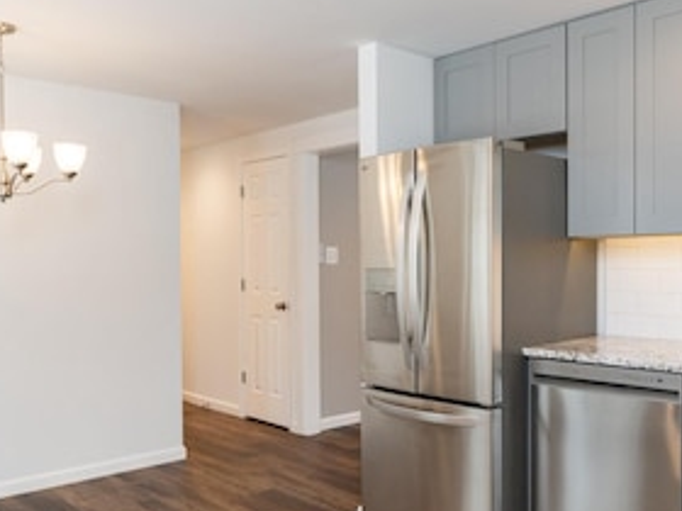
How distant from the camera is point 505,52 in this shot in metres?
3.30

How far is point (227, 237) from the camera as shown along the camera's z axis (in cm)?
602

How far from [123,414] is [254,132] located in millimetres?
2431

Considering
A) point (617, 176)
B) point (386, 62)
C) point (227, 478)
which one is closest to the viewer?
point (617, 176)

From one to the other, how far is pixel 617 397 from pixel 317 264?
9.98ft

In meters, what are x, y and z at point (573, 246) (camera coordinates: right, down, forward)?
(1.06, -0.03, 3.07)

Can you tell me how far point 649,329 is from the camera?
304cm

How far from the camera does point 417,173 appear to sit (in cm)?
297

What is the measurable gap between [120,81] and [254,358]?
249 cm

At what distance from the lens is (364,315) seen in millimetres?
3249

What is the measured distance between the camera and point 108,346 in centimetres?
441

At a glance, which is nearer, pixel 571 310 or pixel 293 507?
pixel 571 310

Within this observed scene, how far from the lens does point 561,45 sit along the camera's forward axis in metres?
3.07

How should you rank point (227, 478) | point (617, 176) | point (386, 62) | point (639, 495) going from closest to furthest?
point (639, 495) → point (617, 176) → point (386, 62) → point (227, 478)

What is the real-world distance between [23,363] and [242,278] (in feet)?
6.78

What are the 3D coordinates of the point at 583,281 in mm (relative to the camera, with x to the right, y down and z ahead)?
(1125, 121, 3130)

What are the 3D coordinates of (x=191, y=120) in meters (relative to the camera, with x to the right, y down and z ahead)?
(-1.07, -0.98, 5.24)

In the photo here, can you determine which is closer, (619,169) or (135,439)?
(619,169)

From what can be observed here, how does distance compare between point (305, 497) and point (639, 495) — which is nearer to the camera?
point (639, 495)

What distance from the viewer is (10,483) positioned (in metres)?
4.02

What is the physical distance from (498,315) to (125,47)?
2.23m

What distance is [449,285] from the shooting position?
2845 millimetres

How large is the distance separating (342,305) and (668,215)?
3.12 meters
